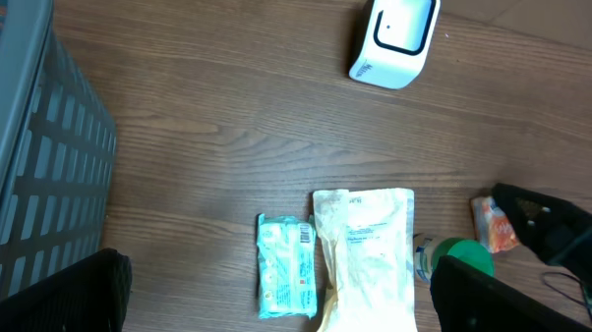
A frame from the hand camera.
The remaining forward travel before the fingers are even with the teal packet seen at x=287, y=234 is 25 cm.
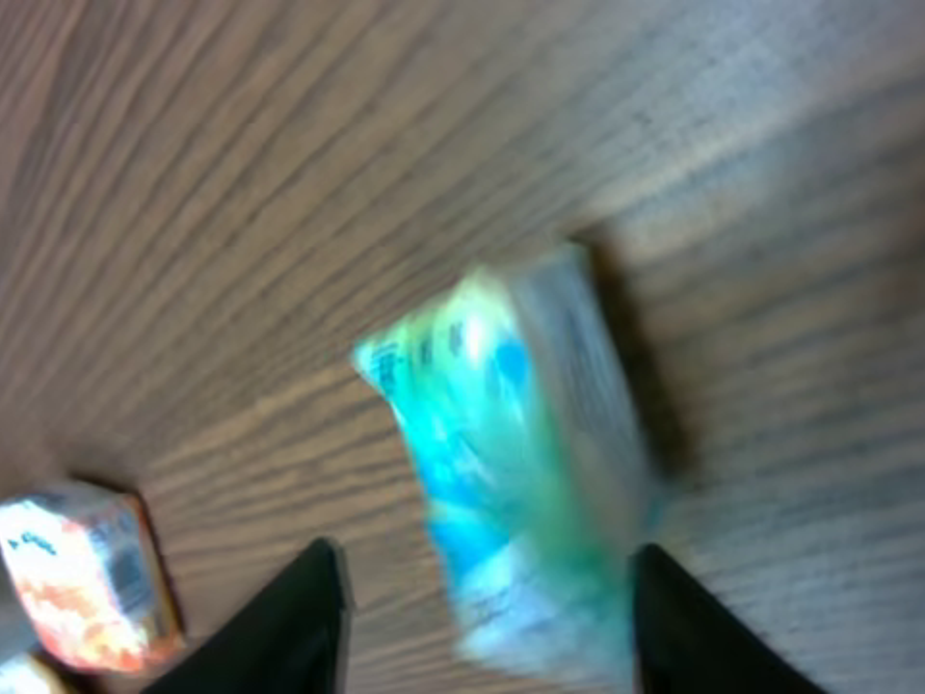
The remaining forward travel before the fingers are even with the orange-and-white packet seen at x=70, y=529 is 10 cm.
